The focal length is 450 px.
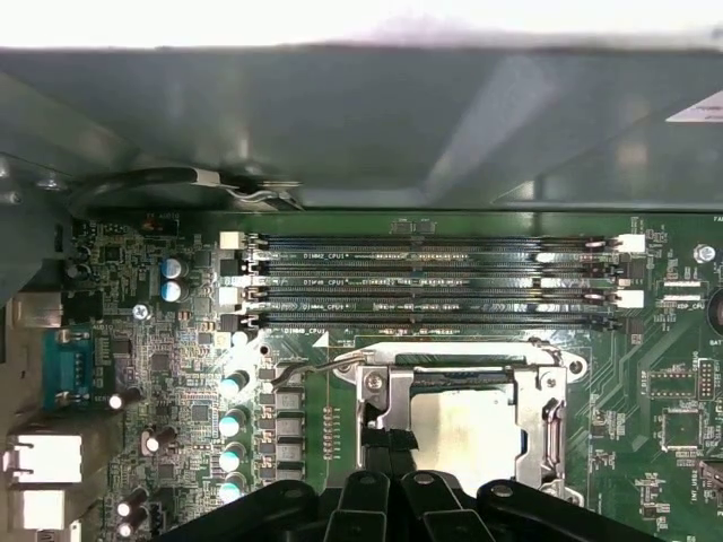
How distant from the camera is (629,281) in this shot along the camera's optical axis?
16.6cm

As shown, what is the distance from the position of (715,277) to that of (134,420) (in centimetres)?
24.6

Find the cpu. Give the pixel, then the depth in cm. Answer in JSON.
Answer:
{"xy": [469, 434], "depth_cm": 17.5}

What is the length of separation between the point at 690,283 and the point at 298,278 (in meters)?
0.161

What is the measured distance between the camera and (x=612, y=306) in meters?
0.169

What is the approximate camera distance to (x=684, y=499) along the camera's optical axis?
0.184 m

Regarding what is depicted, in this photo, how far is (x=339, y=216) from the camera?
0.181 metres

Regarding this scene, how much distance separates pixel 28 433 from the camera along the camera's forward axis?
0.155m

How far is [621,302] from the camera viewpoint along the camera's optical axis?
0.544ft

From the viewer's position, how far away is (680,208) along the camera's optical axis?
0.583 ft

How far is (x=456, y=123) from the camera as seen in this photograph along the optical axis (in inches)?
3.41

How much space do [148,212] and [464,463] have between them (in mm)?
161

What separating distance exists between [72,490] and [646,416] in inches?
8.84

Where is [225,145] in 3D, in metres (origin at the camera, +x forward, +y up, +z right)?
(0.109, 0.032, -0.033)

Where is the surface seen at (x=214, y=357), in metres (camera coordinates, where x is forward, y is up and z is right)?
(0.183, -0.033, -0.060)
